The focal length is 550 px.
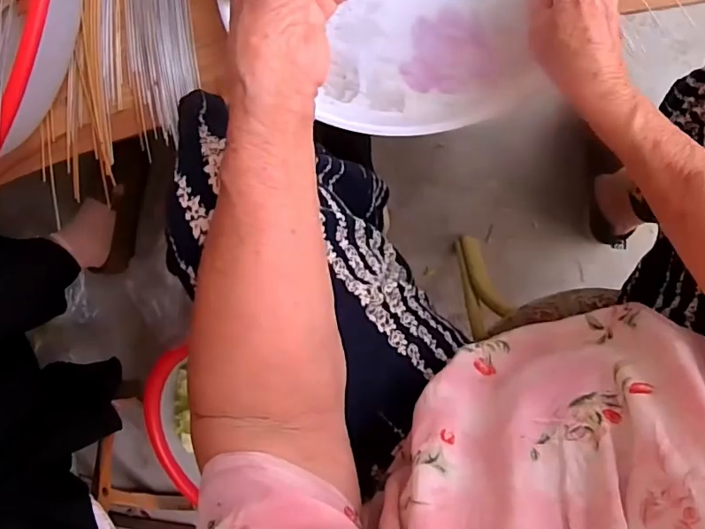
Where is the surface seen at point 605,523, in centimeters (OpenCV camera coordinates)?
(11.0, 13.3, 22.6)

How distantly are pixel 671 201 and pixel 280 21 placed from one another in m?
0.246

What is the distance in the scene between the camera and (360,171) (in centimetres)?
45.9

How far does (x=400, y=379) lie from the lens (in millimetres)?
375

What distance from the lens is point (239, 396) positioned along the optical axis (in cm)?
28.8

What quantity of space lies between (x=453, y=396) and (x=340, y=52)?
290mm

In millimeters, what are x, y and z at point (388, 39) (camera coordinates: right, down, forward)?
(24, -187, 432)

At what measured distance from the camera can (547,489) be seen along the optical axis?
260 mm

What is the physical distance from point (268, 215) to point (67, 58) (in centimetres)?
38.2

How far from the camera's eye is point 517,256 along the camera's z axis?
2.476 ft

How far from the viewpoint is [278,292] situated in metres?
0.289

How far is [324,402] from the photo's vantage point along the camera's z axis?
320 mm

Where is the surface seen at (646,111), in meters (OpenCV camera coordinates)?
(0.177, -0.092, 0.287)

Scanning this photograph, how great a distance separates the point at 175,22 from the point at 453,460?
0.440m

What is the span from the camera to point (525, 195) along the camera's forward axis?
71.9 centimetres

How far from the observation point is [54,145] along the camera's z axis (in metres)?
0.534
